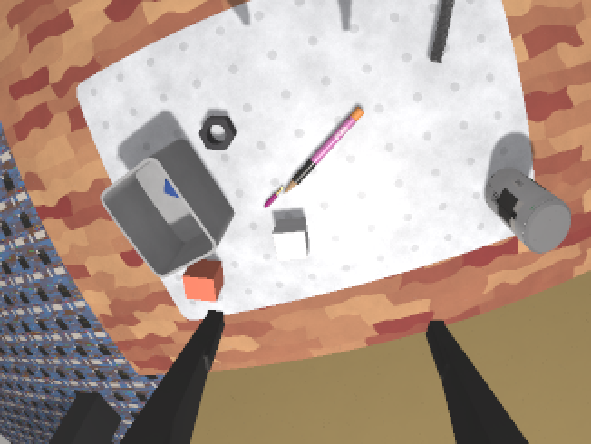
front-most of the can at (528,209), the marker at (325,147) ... The can
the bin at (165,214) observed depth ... 48.6 cm
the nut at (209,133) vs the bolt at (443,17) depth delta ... 9.2 cm
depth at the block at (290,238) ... 44.3 cm
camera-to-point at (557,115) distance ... 38.1 cm
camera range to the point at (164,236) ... 47.1 cm
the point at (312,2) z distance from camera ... 35.5 cm
